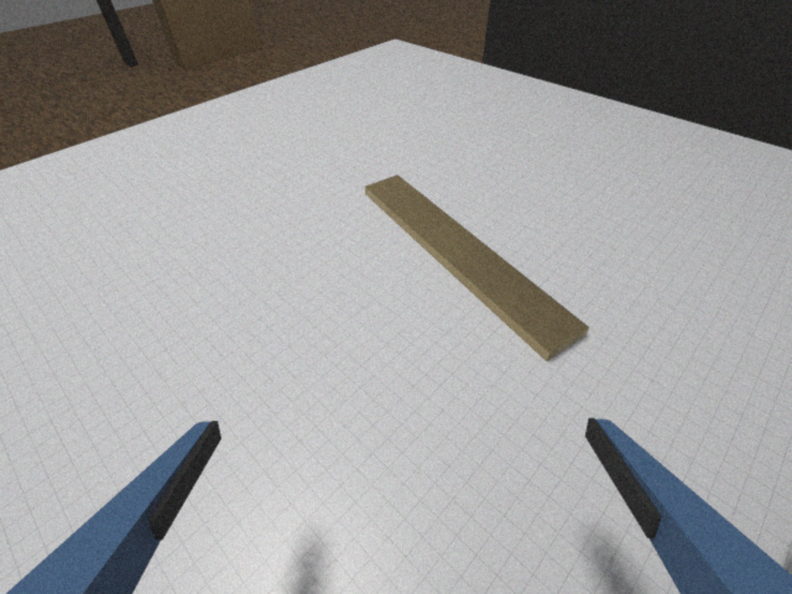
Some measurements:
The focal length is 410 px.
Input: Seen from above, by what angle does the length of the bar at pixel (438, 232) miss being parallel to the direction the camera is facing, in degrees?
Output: 32
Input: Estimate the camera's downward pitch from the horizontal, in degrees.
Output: 47
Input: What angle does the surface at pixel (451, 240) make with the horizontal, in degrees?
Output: 0
